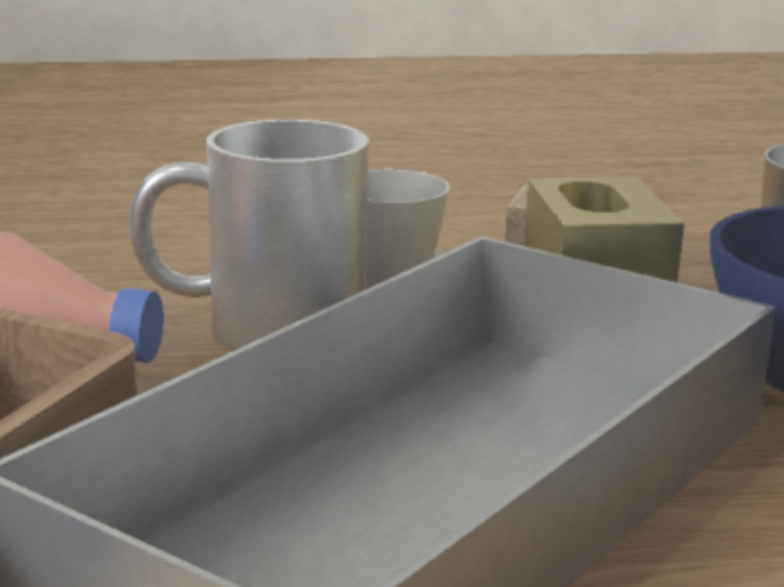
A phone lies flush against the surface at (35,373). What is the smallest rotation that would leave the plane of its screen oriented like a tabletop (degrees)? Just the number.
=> 90
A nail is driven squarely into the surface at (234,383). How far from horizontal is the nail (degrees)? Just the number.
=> 0
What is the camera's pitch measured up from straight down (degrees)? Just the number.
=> 69
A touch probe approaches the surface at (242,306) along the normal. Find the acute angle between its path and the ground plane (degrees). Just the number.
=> 0
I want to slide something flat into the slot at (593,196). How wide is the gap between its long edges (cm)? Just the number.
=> 2.7
